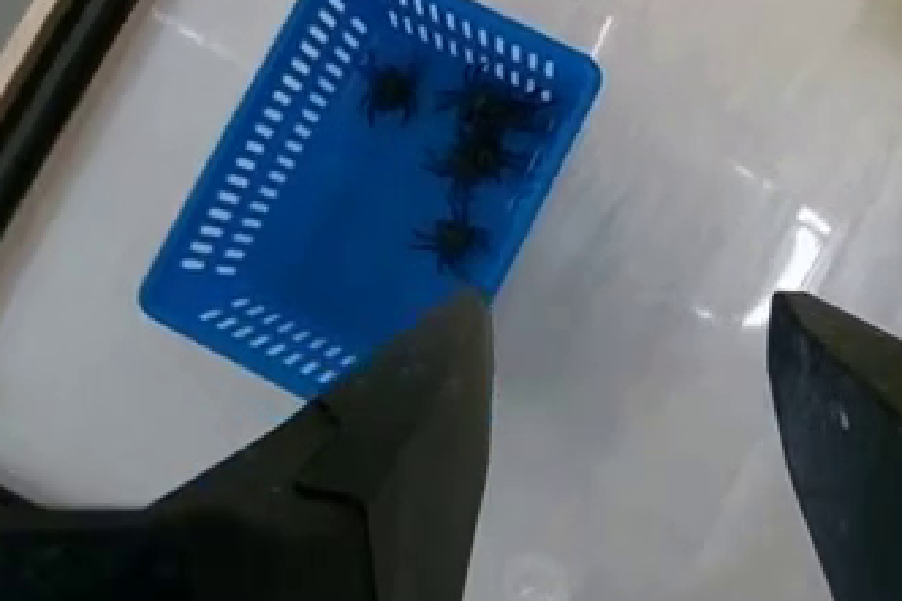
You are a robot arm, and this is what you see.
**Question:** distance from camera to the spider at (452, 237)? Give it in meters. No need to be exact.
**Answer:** around 0.36 m

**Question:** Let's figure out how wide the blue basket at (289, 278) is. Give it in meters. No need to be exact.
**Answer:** around 0.11 m

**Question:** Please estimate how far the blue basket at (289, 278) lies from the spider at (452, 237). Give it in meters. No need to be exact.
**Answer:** around 0.07 m

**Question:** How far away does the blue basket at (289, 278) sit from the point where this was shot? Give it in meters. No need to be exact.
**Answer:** around 0.36 m

